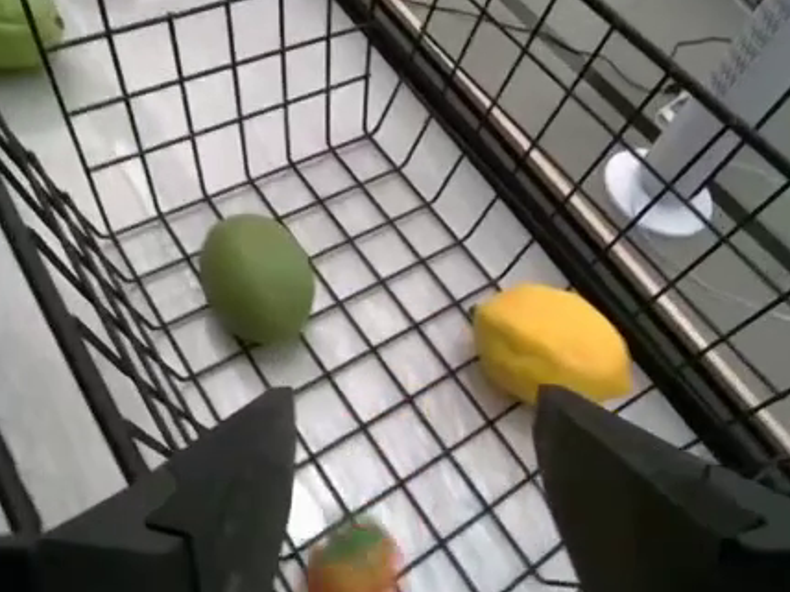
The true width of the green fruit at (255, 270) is 4.7 cm.
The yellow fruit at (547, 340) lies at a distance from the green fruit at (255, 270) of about 12.5 cm.
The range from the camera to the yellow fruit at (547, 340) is 25.1 cm.
